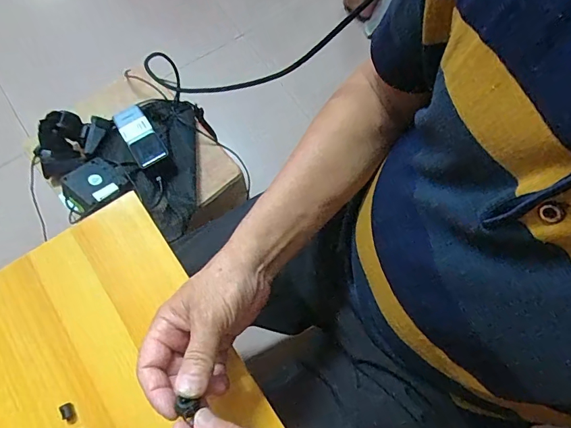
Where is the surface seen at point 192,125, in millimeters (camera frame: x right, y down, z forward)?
(-178, -168, 798)

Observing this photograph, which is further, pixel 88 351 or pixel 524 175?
pixel 88 351

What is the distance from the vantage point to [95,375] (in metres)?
0.410

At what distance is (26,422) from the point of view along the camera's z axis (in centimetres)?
39.2

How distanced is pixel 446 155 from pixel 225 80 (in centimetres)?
115.4

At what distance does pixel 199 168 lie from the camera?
773mm

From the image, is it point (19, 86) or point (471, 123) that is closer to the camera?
point (471, 123)

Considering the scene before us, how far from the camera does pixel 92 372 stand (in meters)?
0.410

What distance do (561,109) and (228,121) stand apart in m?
0.877

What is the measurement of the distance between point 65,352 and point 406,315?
33.1 cm

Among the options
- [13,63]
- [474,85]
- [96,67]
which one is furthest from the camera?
[96,67]

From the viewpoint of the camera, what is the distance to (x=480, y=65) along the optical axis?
241mm

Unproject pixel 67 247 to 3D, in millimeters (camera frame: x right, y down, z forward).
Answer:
(-227, 35, 436)

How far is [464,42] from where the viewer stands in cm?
25.3

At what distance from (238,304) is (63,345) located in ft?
0.684

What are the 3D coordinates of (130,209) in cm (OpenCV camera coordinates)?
(-16.5, -0.5, 44.7)

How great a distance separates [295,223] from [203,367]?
14.7 cm

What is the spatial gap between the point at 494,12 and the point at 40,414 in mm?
485

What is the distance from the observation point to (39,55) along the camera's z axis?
1.495m

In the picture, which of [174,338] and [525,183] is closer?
[525,183]

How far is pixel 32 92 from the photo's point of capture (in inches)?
62.93

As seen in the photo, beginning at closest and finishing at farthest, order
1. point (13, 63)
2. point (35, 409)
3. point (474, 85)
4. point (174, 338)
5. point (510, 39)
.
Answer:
point (510, 39), point (474, 85), point (174, 338), point (35, 409), point (13, 63)

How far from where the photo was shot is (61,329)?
1.372 feet
